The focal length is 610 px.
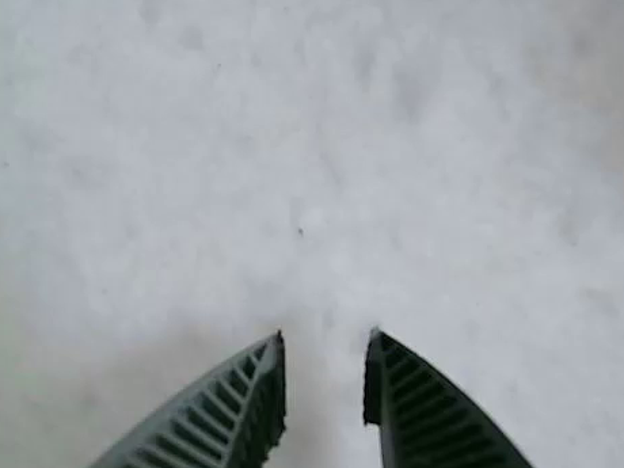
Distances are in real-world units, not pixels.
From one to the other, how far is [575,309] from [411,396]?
64 mm

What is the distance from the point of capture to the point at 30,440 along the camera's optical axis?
0.152 metres

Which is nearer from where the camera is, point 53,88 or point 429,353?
point 429,353

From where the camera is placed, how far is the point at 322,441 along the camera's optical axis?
0.477 feet

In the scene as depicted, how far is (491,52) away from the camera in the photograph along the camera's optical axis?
166mm

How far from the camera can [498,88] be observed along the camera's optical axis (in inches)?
6.41

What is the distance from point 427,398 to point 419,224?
0.061m

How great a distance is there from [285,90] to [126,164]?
0.157 feet

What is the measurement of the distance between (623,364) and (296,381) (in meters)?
0.077

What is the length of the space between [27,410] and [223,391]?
7.1 centimetres

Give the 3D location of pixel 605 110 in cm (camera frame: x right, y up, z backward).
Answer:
(7.6, 3.2, -15.9)

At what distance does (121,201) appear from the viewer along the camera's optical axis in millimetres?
165

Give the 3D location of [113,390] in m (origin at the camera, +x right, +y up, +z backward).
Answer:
(-0.049, -0.039, -0.153)

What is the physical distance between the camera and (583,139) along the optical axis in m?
0.158

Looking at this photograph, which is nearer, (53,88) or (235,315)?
(235,315)

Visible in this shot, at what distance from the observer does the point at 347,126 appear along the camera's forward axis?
164 millimetres

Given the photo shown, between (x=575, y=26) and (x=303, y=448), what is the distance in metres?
0.131

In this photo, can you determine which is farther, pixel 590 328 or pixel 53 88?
pixel 53 88

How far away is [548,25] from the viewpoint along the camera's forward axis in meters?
0.166

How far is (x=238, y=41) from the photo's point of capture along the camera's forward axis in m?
0.174

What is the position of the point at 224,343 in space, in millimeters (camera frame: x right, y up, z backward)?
(-22, -28, -153)
